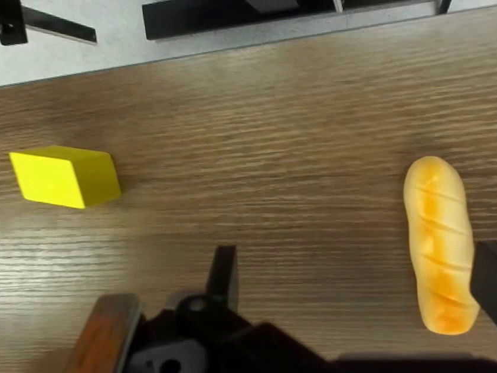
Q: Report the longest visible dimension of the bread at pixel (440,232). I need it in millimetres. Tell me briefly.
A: 96 millimetres, roughly.
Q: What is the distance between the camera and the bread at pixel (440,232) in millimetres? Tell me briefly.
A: 222 millimetres, roughly.
